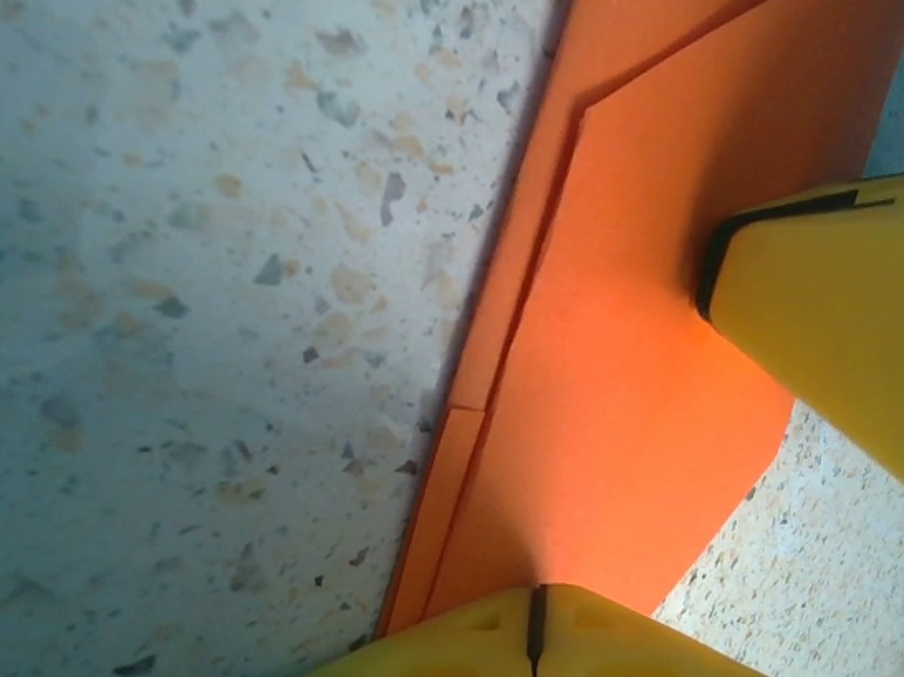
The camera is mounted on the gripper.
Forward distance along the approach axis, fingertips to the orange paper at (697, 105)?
about 0.027 metres
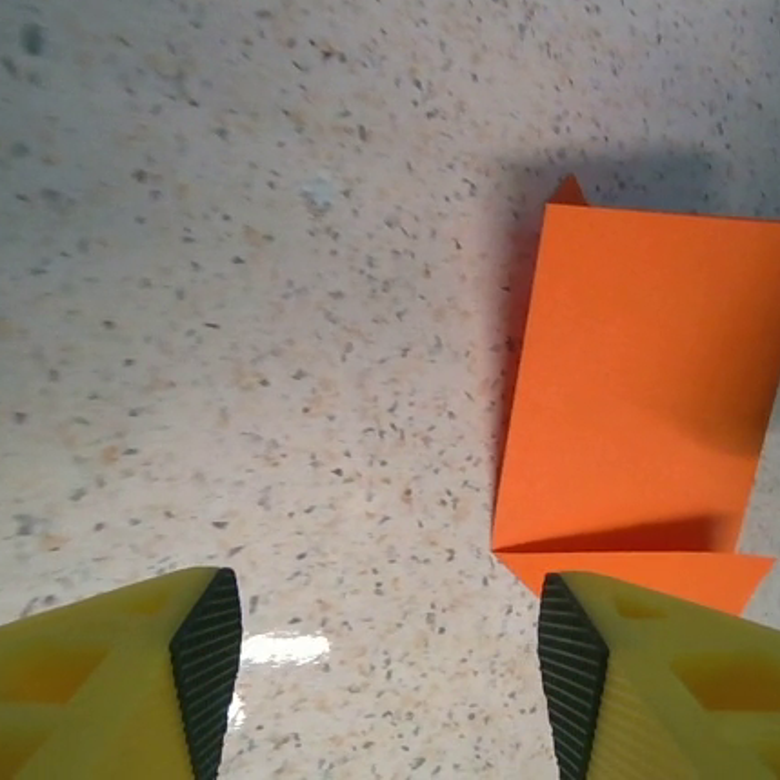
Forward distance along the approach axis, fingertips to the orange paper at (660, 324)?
about 0.112 metres
